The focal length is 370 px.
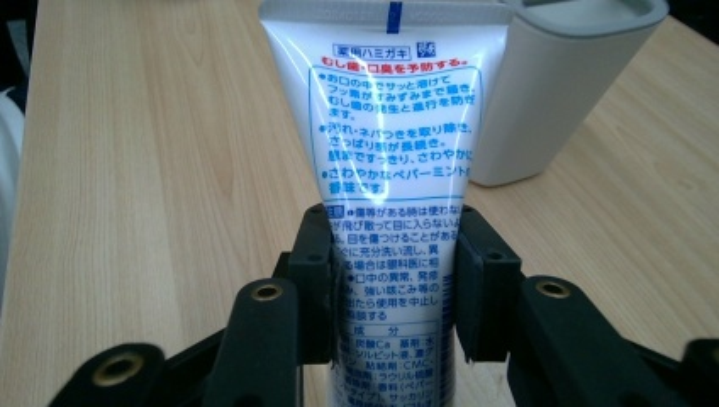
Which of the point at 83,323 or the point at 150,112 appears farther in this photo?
the point at 150,112

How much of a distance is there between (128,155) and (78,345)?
0.126 metres

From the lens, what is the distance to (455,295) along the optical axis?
86 millimetres

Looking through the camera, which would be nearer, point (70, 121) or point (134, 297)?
point (134, 297)

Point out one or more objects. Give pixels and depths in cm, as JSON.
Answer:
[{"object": "white toothpaste tube", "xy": [390, 170], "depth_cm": 7.8}]

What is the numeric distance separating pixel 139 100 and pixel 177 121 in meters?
0.040

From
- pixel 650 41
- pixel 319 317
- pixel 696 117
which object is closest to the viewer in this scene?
pixel 319 317

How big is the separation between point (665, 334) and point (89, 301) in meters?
0.307

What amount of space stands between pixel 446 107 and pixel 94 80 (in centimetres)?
32.4

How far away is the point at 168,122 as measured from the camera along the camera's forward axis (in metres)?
0.269

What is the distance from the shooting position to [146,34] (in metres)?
0.330

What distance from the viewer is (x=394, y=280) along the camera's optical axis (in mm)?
82

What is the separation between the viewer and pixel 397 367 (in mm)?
85

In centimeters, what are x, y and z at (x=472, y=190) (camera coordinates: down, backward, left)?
(-0.8, -24.6, -7.6)

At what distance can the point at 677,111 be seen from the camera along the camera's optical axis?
30.5 centimetres

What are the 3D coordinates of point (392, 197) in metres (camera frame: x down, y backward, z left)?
(-0.001, -0.079, -0.007)

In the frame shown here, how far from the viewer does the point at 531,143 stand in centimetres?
21.2

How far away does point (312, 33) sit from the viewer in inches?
2.98
